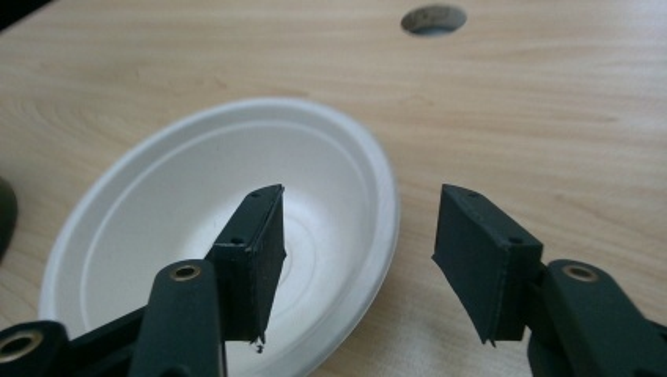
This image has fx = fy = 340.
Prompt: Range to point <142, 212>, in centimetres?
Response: 16.3 cm

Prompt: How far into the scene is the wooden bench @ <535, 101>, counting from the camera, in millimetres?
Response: 194 mm

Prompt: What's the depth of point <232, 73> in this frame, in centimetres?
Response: 27.7 cm

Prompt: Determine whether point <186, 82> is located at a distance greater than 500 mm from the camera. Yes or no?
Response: no

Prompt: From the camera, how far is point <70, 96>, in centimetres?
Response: 30.8 cm

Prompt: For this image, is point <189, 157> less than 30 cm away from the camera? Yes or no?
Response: yes

